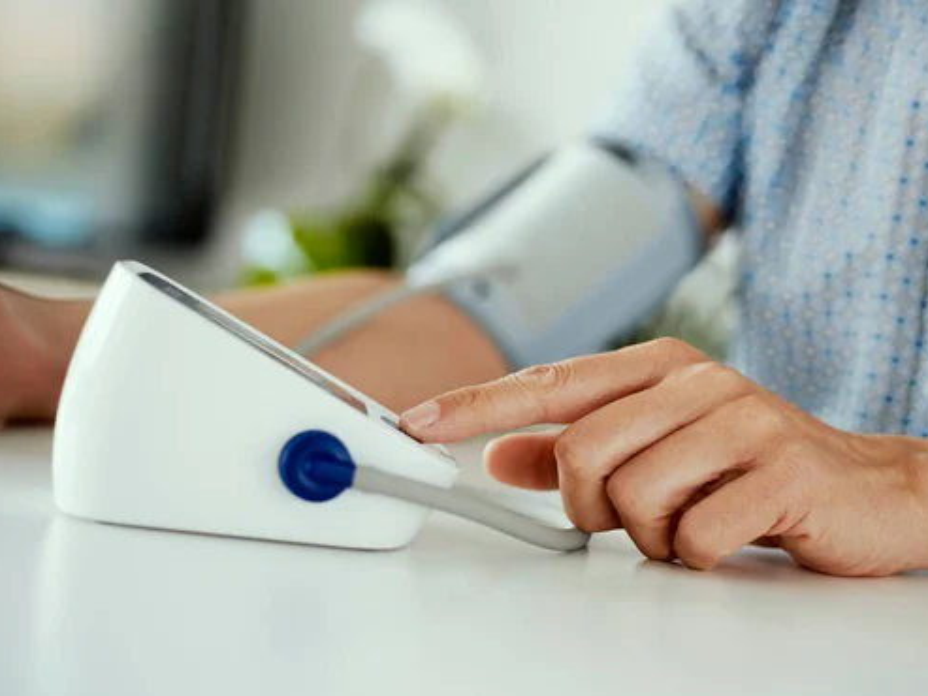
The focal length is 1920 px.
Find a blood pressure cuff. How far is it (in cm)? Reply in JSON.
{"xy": [567, 254], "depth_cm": 85.5}
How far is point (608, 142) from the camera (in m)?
0.900
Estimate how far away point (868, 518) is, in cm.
57.5
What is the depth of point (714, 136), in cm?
87.1
